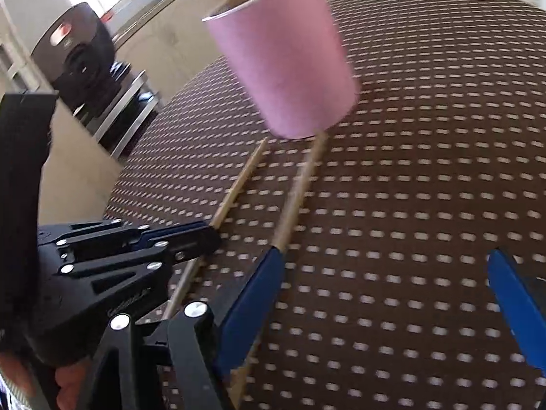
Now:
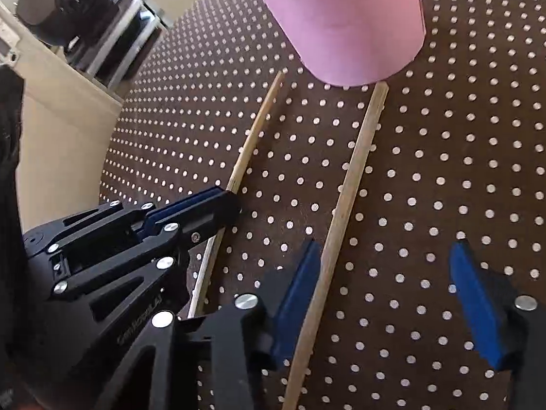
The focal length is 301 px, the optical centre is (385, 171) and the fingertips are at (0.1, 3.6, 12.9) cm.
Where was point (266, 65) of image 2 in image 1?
[247, 137]
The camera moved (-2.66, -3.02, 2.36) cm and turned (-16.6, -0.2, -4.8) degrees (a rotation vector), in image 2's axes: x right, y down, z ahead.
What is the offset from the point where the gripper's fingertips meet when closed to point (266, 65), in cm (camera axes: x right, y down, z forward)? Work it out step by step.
Same point in image 1: (247, 137)
Lens distortion: too large to triangulate
Estimated depth ~ 17.5 cm
Right of the camera ~ -7.7 cm
Down from the camera ~ -6.8 cm
Offset = (right, down, depth) - fingertips = (-7.7, -6.8, 17.5) - (0.1, 3.6, 12.9) = (-7.8, -10.4, 4.6) cm
Would closing now pinch that exact spot? no
